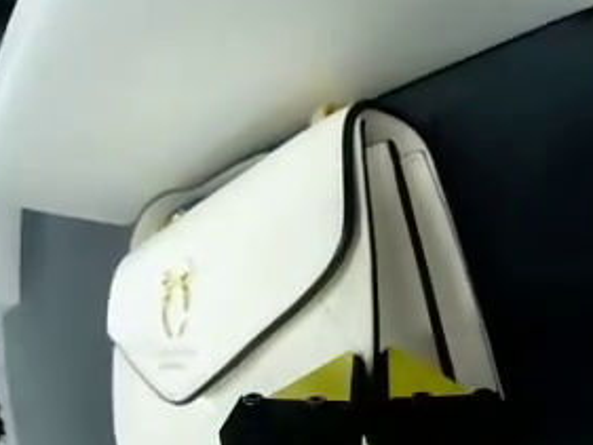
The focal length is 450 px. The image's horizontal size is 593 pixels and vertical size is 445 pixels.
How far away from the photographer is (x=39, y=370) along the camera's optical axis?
0.61m

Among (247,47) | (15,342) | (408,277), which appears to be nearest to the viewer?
(408,277)

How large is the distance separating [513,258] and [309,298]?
0.07 metres

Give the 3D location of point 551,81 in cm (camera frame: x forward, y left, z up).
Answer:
(13.9, -9.3, 5.1)

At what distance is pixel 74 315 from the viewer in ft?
1.54

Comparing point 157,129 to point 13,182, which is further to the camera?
point 13,182

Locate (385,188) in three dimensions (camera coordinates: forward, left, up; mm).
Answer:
(145, -29, 11)

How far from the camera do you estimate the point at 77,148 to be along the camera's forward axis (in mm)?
219

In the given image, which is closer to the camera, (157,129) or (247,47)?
(247,47)

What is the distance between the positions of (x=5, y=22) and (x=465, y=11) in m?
3.40

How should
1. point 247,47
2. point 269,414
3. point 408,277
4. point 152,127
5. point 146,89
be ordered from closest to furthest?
point 269,414 < point 408,277 < point 247,47 < point 146,89 < point 152,127

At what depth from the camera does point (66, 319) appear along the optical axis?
493mm

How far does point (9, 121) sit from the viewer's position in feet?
0.61

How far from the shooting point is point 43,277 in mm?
601

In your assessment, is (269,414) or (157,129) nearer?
(269,414)

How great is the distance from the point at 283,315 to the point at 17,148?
0.579 ft

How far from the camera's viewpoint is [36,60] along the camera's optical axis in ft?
0.48

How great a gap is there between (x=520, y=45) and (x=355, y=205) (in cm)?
9.4

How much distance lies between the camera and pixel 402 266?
0.440 ft

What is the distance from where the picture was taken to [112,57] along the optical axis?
0.497 ft

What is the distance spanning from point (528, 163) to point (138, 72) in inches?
5.98

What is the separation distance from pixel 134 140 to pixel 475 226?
0.17 meters

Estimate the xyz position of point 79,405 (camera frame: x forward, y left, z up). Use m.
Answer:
(0.451, 0.260, -0.216)
